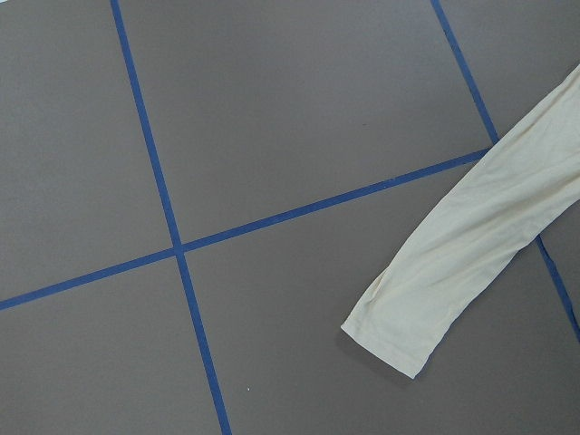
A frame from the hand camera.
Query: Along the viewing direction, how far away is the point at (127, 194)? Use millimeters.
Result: 505
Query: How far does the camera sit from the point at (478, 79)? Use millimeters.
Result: 521
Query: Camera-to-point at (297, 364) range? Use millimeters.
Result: 463
